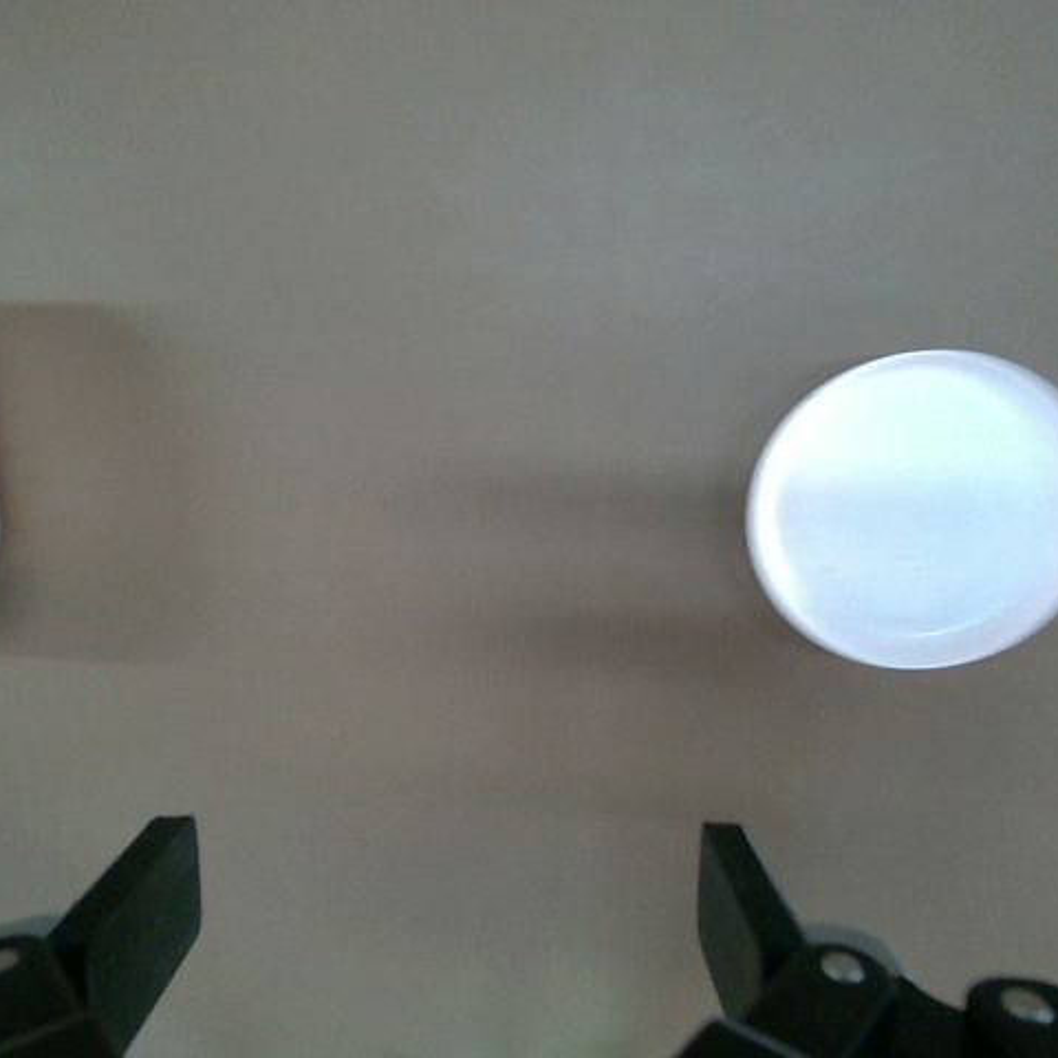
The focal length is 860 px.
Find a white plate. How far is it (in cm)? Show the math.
Location: (931, 497)
Opposite edges: (927, 351), (927, 666)
Span in the image = 666 - 351 = 315 px
Actual span ~ 18.2 cm
Depth = focal length * actual span / span in the image = 860 * 18.2 / 315 = 49.7 cm
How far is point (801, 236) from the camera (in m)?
0.48
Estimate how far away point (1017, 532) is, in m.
0.48
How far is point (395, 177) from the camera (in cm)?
51.4
